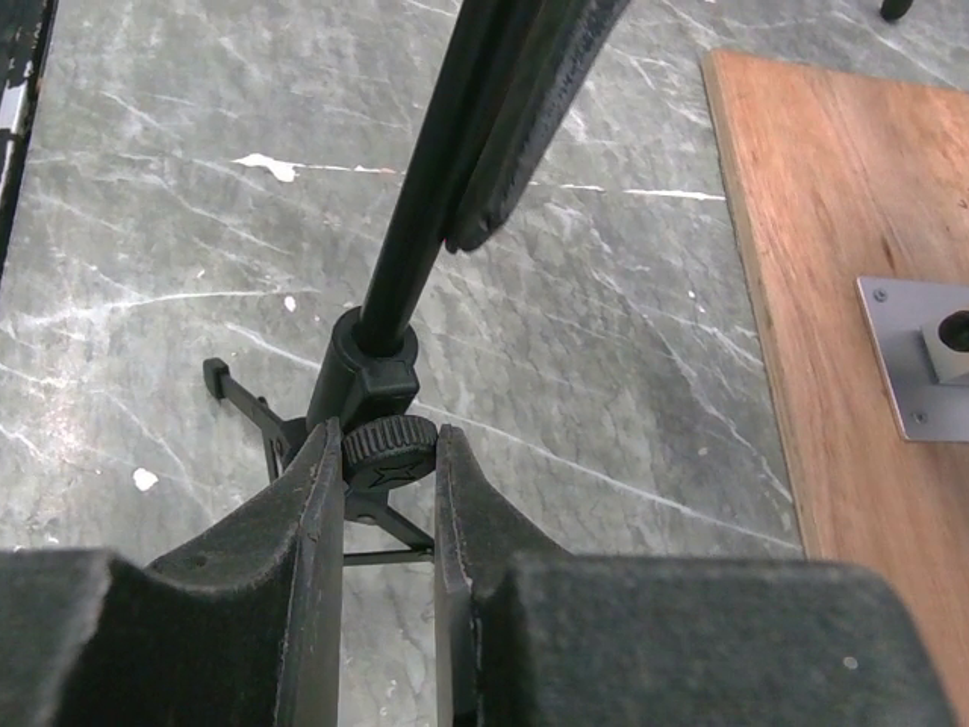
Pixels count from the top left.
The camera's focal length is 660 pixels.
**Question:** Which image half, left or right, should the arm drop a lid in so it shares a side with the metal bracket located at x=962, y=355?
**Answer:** right

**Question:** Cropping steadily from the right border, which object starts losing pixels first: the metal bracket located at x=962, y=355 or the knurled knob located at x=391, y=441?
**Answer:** the metal bracket

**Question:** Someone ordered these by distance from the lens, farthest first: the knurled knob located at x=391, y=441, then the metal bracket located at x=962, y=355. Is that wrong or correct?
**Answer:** wrong

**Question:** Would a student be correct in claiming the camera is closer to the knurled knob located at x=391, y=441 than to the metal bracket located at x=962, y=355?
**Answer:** yes

